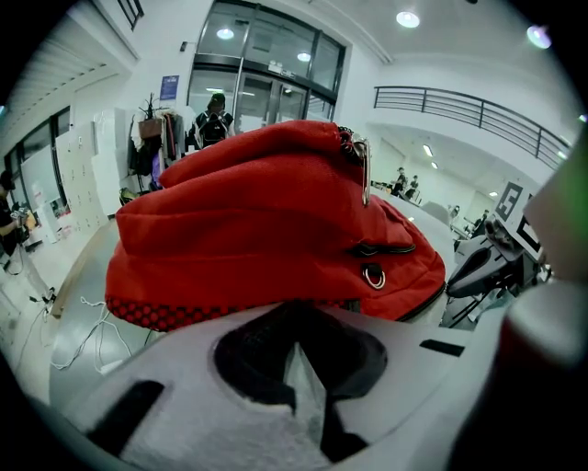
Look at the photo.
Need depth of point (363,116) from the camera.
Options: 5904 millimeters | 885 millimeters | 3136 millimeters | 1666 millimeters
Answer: 3136 millimeters
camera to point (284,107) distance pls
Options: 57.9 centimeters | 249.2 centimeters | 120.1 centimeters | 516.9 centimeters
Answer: 249.2 centimeters
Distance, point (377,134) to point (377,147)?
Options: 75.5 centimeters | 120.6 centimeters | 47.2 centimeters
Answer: 47.2 centimeters
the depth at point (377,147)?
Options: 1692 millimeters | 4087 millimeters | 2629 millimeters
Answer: 4087 millimeters
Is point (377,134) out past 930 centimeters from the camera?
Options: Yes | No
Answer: No
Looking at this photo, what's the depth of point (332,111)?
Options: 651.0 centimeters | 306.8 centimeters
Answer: 306.8 centimeters
